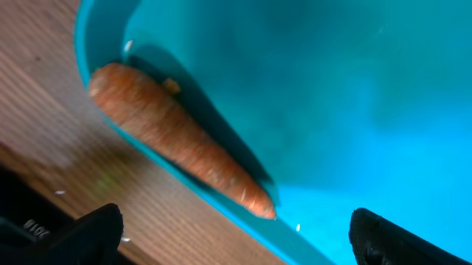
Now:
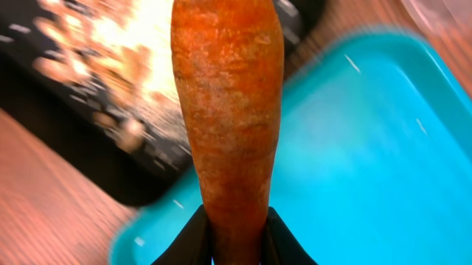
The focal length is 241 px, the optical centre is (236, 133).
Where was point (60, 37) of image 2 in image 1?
out of view
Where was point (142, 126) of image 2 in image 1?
out of view
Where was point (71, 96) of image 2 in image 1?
out of view
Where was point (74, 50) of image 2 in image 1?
out of view
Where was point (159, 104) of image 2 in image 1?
out of view
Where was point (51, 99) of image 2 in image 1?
out of view
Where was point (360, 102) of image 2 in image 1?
out of view
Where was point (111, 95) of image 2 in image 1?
out of view
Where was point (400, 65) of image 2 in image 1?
out of view
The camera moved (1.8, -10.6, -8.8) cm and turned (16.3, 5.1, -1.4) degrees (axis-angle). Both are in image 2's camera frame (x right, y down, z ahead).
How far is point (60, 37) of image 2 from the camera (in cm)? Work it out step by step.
Same point in image 1: out of view, so can't triangulate
Depth by eye ≈ 17.2 cm
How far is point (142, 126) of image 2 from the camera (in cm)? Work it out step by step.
Same point in image 1: out of view, so can't triangulate
Depth by eye ≈ 18.5 cm
